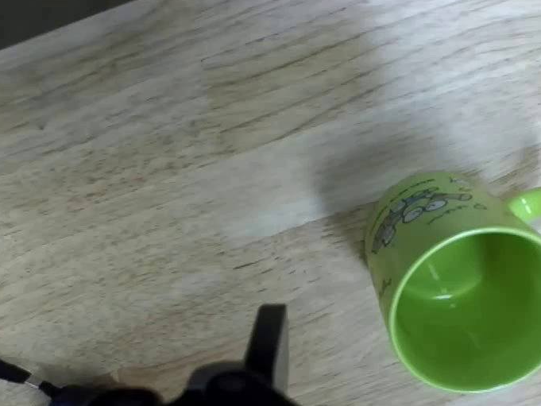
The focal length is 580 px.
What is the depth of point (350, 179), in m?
0.330
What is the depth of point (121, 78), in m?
0.300
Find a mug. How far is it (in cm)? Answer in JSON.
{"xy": [470, 276], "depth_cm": 34.8}
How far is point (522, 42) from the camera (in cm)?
30.8
